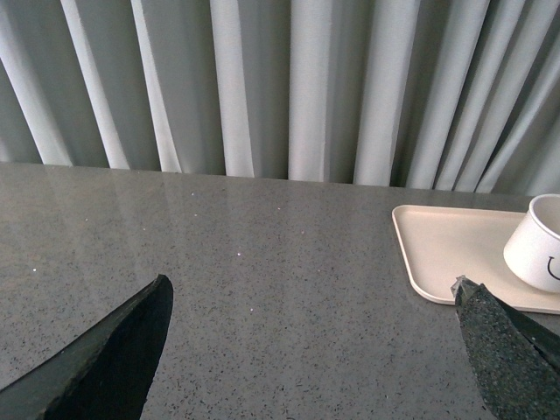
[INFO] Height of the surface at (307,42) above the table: 25.5 cm
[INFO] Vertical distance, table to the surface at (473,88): 19.4 cm
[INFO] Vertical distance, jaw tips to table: 23.1 cm
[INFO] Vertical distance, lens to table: 30.1 cm
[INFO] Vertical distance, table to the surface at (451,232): 0.0 cm
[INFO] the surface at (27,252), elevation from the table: 0.0 cm
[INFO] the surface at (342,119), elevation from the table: 12.6 cm
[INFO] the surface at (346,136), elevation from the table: 9.0 cm
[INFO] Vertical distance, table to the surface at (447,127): 12.5 cm
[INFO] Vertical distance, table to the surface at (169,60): 22.4 cm
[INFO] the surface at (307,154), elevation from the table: 6.0 cm
